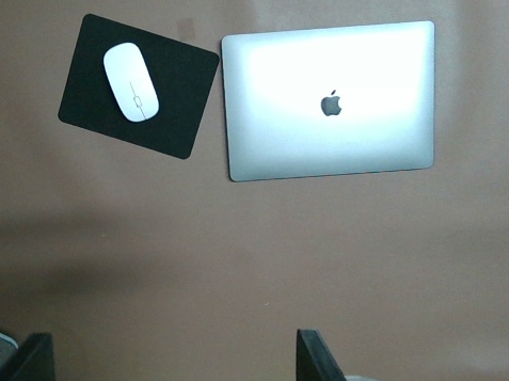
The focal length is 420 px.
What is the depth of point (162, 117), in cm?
61.3
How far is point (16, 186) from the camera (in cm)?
63.5
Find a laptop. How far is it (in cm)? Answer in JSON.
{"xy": [329, 101], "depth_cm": 59.9}
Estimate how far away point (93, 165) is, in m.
0.627
